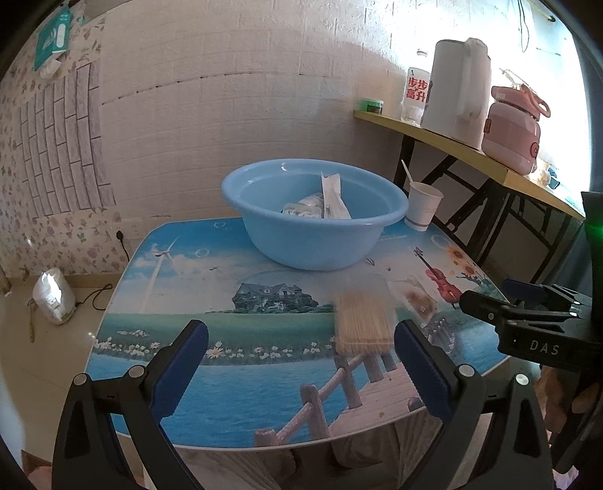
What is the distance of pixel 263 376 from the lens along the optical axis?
181 mm

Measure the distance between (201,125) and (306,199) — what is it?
49.8 centimetres

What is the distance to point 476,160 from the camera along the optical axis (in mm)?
251

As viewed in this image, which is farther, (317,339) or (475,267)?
(475,267)

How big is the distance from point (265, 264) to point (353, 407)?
206 mm

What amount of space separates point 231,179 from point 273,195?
9.9 cm

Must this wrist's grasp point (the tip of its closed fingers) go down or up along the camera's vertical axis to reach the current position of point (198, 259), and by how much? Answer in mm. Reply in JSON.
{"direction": "up", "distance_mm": 30}

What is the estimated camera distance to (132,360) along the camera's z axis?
169 millimetres

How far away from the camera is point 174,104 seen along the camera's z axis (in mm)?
523

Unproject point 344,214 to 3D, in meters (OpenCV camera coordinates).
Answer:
(0.062, -0.059, 0.326)

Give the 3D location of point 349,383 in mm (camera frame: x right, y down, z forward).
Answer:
(42, 113, 180)

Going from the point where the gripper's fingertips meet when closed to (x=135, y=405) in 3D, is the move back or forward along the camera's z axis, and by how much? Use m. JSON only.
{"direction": "back", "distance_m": 0.086}

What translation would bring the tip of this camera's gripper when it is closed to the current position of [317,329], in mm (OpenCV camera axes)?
(17, 41, 97)

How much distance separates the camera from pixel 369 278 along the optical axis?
11.67 inches

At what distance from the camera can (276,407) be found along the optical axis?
0.16 metres

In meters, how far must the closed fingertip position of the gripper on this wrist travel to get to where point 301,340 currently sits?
0.10

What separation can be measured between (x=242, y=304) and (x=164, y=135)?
0.66 metres

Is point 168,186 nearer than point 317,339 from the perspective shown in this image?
No

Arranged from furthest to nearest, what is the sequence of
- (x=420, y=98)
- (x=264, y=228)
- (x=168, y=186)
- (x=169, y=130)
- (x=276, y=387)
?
1. (x=168, y=186)
2. (x=169, y=130)
3. (x=420, y=98)
4. (x=264, y=228)
5. (x=276, y=387)

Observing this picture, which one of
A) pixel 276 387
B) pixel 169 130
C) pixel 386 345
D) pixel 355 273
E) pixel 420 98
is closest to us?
pixel 276 387

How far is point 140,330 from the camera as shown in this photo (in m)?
0.20

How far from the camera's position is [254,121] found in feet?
2.03

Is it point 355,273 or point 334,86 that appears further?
point 334,86

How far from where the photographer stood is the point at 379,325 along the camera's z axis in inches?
8.64

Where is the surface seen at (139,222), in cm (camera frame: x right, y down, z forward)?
(-63.1, -12.7, 74.0)

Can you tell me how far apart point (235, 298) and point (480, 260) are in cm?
152.3

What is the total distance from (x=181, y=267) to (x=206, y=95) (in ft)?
1.86
